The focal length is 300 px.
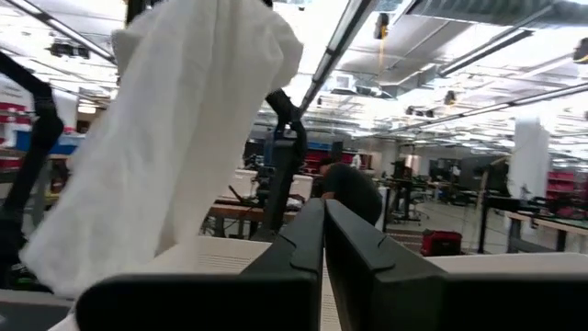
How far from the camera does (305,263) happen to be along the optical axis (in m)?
0.06

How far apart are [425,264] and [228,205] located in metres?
1.95

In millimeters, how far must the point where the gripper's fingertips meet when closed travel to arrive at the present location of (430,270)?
53

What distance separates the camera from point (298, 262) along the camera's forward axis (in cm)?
6.2

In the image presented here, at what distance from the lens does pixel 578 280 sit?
34mm

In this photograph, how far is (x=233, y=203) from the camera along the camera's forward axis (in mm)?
2004

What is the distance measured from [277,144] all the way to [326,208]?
0.65m

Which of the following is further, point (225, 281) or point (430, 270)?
point (430, 270)

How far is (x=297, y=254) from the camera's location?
0.214 feet

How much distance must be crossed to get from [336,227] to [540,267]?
54.0 centimetres

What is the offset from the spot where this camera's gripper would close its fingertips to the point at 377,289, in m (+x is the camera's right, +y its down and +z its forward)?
(0.006, 0.006, -0.051)

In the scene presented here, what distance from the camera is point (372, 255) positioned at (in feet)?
0.21

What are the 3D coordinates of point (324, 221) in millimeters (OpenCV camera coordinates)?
(10, 19, 98)

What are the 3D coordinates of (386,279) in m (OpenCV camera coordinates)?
(0.018, 0.022, 0.056)

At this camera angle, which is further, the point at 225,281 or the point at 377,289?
the point at 377,289

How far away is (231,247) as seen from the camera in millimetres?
465

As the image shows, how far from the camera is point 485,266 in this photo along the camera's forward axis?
477 mm

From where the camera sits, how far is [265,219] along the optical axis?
2.346 ft

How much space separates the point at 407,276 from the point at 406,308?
0.01m

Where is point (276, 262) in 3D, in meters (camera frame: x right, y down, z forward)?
(-0.004, 0.020, 0.062)

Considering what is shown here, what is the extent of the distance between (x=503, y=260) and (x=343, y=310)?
1.740 ft

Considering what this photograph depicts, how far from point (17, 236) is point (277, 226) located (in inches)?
25.32
